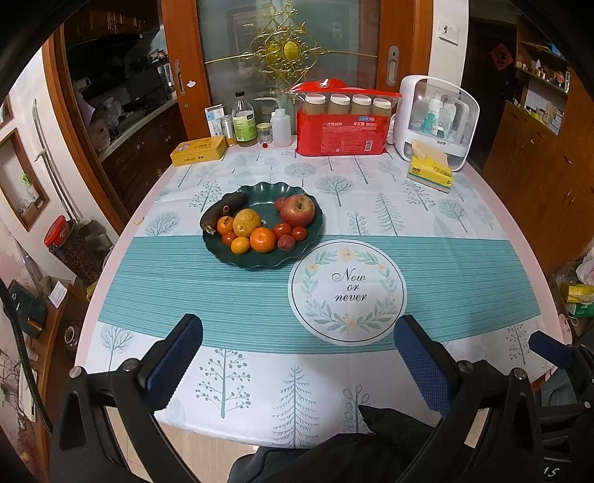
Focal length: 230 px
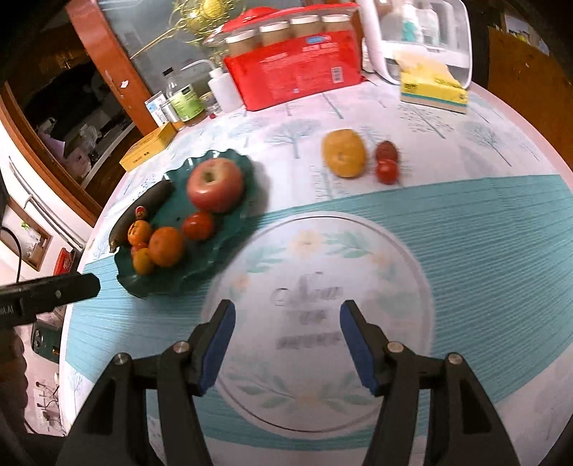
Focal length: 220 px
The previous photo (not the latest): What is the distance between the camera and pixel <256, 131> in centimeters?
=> The distance from the camera to pixel <256, 131> is 70.0 cm.
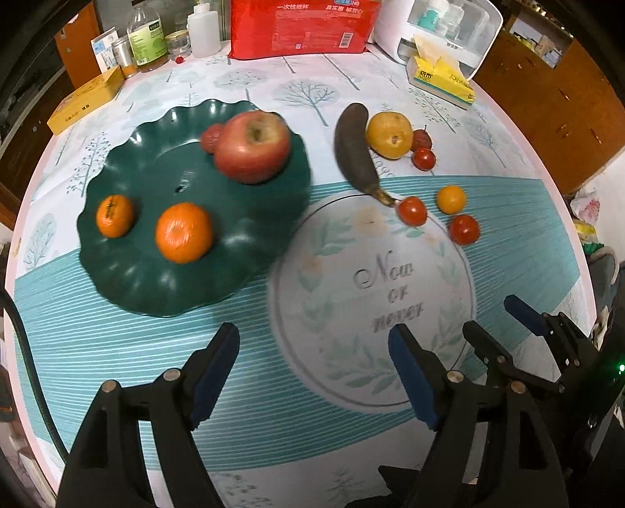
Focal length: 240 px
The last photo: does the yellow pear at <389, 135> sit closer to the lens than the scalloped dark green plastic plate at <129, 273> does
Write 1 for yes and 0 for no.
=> 0
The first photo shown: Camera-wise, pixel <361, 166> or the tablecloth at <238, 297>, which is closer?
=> Between pixel <361, 166> and the tablecloth at <238, 297>, the lens is nearest to the tablecloth at <238, 297>.
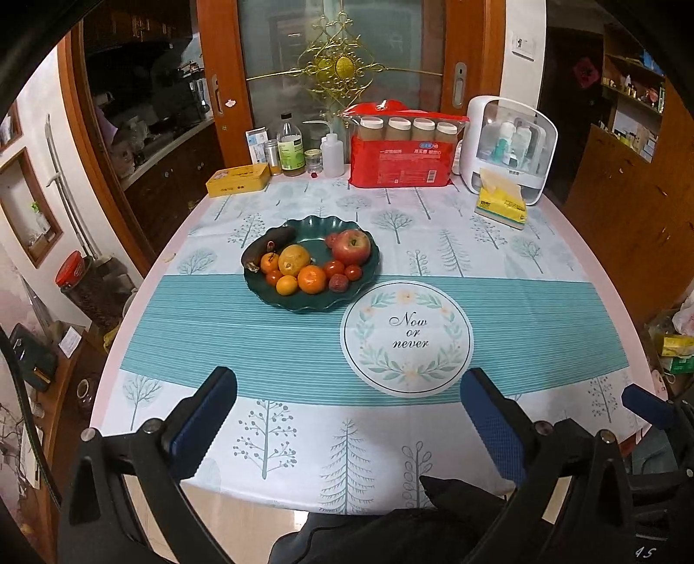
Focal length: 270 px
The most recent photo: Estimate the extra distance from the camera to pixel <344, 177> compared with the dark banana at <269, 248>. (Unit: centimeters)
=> The depth gap between the dark banana at <269, 248> and the farther pixel <344, 177> is 24.9 cm.
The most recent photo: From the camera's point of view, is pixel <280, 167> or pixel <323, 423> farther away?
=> Checking pixel <323, 423> against pixel <280, 167>, the farther from the camera turns out to be pixel <280, 167>.
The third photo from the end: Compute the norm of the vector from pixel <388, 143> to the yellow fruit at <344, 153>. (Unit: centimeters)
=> The distance separating pixel <388, 143> and the yellow fruit at <344, 153> is roughly 6.2 cm.
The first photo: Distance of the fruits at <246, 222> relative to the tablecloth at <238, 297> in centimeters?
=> The estimated distance from the fruits at <246, 222> to the tablecloth at <238, 297> is 13.4 cm.
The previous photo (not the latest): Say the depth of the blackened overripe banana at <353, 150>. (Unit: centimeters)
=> In camera coordinates, the blackened overripe banana at <353, 150> has a depth of 20.9 cm.
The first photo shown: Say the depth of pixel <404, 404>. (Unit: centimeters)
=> The distance between the camera and pixel <404, 404> comes out to 24.4 cm.
